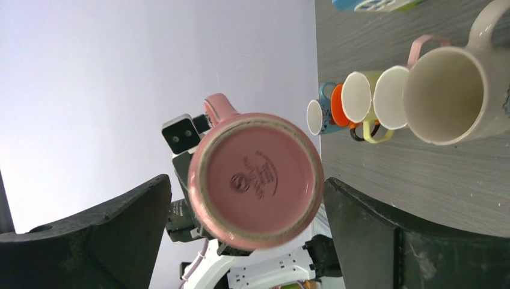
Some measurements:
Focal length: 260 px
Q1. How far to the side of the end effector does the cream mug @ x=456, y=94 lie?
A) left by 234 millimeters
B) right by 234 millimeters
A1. B

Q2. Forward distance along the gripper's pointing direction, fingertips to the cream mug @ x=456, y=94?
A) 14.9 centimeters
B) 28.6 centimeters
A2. A

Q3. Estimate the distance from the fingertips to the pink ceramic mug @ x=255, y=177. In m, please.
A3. 0.006 meters

